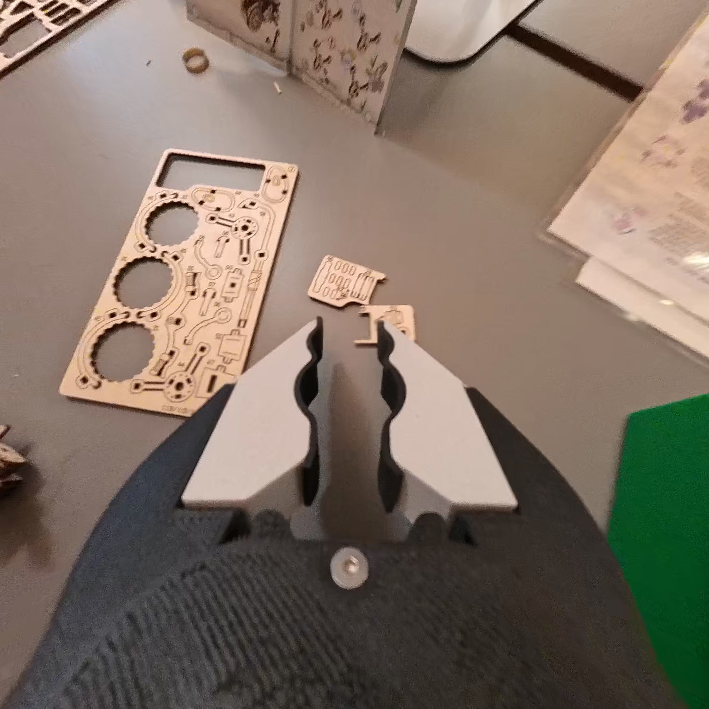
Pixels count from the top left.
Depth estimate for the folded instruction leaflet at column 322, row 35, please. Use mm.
approx. 199 mm
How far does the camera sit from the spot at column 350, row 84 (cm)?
approx. 20.4 cm
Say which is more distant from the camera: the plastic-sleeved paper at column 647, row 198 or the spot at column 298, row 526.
the plastic-sleeved paper at column 647, row 198
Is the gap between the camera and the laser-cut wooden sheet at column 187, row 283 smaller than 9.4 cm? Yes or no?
no
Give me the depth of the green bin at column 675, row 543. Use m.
approx. 0.112 m
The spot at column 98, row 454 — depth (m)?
approx. 0.155 m
